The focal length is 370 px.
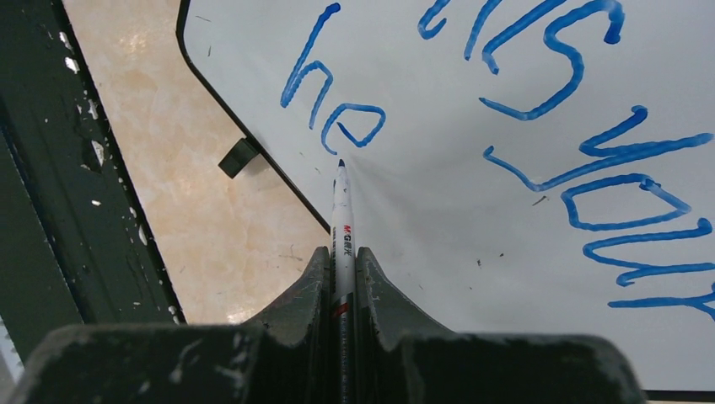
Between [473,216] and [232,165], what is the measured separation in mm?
148

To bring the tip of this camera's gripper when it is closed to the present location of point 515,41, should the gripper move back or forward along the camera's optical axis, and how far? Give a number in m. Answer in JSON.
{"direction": "back", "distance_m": 0.029}

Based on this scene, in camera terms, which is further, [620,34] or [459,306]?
[459,306]

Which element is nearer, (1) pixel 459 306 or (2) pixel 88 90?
(1) pixel 459 306

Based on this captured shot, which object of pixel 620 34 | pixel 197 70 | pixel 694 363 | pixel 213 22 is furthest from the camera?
pixel 197 70

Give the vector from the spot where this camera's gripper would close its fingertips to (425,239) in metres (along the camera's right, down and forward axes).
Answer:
(0.040, -0.002, 0.044)

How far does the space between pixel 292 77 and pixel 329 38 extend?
3.3 cm

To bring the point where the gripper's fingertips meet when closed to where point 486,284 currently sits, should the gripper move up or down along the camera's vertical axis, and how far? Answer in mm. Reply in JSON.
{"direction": "down", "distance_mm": 21}

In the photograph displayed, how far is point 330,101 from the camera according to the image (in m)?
0.178

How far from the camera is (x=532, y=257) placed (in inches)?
6.35

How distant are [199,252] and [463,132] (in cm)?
20.5

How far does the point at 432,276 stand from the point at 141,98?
228 millimetres

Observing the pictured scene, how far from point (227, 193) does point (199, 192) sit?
0.020 meters

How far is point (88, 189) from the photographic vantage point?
0.255 metres

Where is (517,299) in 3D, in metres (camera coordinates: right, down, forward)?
(0.079, 0.047, 0.179)

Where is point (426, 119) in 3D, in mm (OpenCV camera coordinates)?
(29, -36, 154)

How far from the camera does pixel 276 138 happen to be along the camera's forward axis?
21.6 cm

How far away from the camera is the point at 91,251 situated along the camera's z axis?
0.260 m

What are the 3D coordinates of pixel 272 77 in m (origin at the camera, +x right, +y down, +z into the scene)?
(-0.045, -0.067, 0.191)

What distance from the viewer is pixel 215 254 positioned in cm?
26.3

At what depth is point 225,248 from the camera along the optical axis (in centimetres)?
26.3

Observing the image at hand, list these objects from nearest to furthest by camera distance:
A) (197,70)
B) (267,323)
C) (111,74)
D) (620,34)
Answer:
(267,323) → (620,34) → (197,70) → (111,74)

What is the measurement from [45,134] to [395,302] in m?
0.287

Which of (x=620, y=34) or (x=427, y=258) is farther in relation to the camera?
(x=427, y=258)

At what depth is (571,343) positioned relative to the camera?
34 mm

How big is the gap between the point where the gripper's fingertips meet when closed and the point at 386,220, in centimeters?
5.7

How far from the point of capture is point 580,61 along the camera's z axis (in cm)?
11.3
